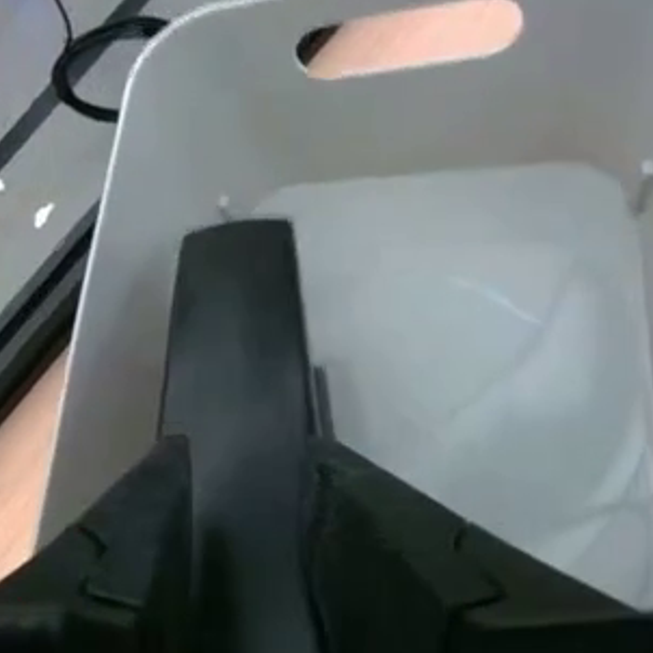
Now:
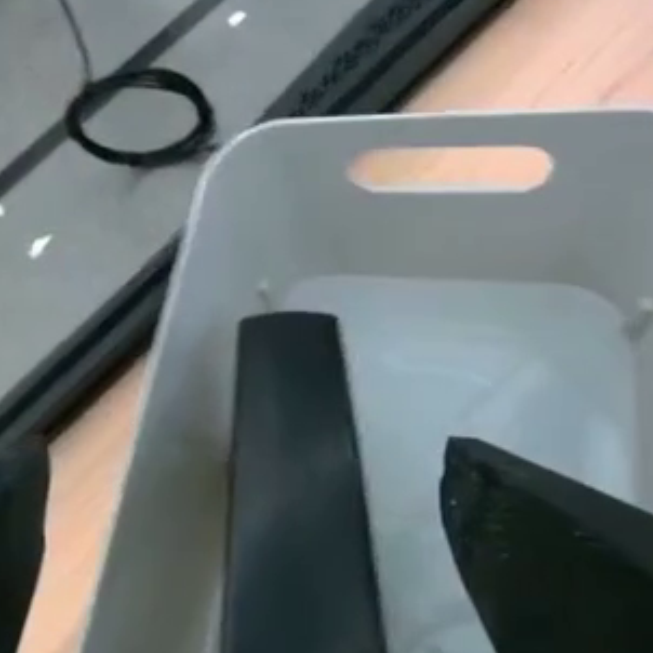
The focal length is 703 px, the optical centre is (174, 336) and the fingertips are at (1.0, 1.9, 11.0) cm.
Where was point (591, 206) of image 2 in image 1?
[574, 59]
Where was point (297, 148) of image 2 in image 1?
[229, 34]
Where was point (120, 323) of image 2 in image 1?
[76, 262]
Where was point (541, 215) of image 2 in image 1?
[519, 79]
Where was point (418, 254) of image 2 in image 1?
[387, 147]
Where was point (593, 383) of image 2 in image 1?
[594, 271]
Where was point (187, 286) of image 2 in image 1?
[117, 199]
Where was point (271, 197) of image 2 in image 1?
[212, 98]
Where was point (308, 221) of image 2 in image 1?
[261, 124]
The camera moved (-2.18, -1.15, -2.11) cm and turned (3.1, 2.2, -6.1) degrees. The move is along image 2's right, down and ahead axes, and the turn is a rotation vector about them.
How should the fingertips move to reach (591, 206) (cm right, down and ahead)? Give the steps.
In image 1: (574, 59)
Lens distortion: small
Corrected for the turn = (574, 59) rotated by (-3.1, -2.2, 6.1) degrees = (556, 148)
Shift in y = 148 − 206 = -58 px
Pixels from centre = 148 − 336 = -188 px
Depth = (focal length × move down − pixels from centre × move ahead) ÷ shift = (703 × (-1.15) − (-188) × (-2.11)) ÷ (-58) = (-808.45 − 396.68) ÷ (-58) = -1205.13 ÷ (-58) = 20.8 cm
Right of the camera = (x − centre x) × depth ÷ focal length = (591 − 174) × 20.8 ÷ 703 = 12.3 cm
Down from the camera = (y − centre y) × depth ÷ focal length = (206 − 336) × 20.8 ÷ 703 = -3.8 cm
Offset = (right, down, depth) − fingertips = (12.3, -3.8, 20.8) − (1.0, 1.9, 11.0) = (11.3, -5.7, 9.8) cm
Is that point where the fingertips would close? no
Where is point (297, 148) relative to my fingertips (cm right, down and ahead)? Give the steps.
In image 1: (229, 34)
Lens distortion: small
Corrected for the turn = (229, 34) rotated by (-3.1, -2.2, 6.1) degrees = (230, 85)
Shift in x = 230 − 297 = -67 px
Pixels from centre = 230 − 174 = 56 px
Depth = (focal length × move right − pixels from centre × move ahead) ÷ shift = (703 × (-2.18) − 56 × (-2.11)) ÷ (-67) = (-1532.54 − (-118.16)) ÷ (-67) = -1414.38 ÷ (-67) = 21.1 cm
Right of the camera = (x − centre x) × depth ÷ focal length = (297 − 174) × 21.1 ÷ 703 = 3.7 cm
Down from the camera = (y − centre y) × depth ÷ focal length = (148 − 336) × 21.1 ÷ 703 = -5.6 cm
Offset = (right, down, depth) − fingertips = (3.7, -5.6, 21.1) − (1.0, 1.9, 11.0) = (2.7, -7.5, 10.1) cm
Is that point where the fingertips would close? no
